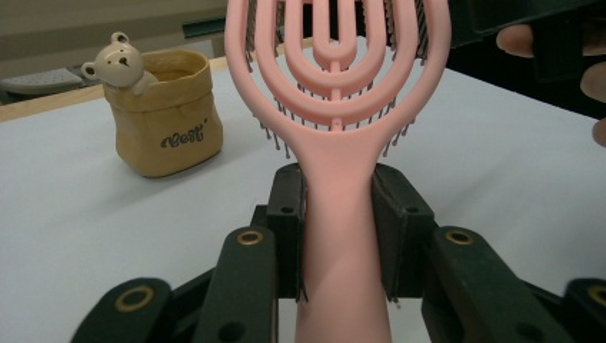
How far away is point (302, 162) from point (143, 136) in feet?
0.59

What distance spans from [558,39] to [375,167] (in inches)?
4.81

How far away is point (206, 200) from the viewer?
233 millimetres

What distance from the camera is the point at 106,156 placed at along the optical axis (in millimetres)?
272

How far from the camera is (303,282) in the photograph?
0.08 m

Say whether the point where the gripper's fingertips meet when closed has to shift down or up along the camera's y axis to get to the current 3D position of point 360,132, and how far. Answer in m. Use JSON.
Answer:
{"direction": "up", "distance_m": 0.018}

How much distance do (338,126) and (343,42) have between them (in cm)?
2.5

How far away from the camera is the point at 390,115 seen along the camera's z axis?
86 mm

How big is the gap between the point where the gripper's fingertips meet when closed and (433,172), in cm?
18.1

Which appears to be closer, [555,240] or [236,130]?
[555,240]

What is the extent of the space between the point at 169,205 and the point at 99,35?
131.1 cm

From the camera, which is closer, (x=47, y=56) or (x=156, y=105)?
(x=156, y=105)

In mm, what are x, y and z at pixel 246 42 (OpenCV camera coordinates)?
(-17, -39, 94)

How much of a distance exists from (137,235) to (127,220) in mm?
17

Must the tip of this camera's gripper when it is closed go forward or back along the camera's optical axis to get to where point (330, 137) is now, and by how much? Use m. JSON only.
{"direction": "back", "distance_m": 0.029}

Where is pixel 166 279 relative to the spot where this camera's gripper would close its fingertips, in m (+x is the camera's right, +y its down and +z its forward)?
(-0.090, 0.056, 0.068)

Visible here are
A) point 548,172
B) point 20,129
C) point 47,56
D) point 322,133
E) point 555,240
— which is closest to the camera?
point 322,133

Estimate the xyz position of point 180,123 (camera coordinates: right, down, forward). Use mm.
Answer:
(-91, -36, 229)

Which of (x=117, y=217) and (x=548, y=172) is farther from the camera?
(x=548, y=172)

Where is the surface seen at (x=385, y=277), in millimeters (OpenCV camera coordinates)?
(20, 26, 76)

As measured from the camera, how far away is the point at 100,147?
0.28 metres

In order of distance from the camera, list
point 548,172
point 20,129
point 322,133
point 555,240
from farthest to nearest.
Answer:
point 20,129
point 548,172
point 555,240
point 322,133

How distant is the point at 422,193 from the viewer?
24.3 centimetres

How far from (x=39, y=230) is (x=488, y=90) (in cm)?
46.9

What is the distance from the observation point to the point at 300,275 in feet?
0.25

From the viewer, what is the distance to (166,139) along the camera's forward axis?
230mm

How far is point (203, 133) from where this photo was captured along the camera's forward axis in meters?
0.25
